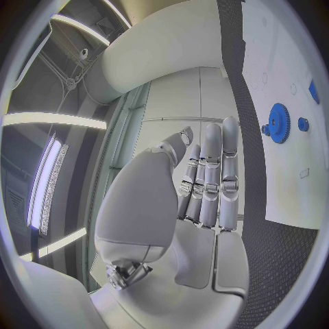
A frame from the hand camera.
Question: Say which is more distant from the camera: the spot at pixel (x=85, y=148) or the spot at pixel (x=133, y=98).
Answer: the spot at pixel (x=133, y=98)

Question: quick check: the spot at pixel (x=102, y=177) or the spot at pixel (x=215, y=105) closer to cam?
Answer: the spot at pixel (x=215, y=105)

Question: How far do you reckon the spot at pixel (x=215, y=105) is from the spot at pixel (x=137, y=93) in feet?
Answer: 5.9 feet

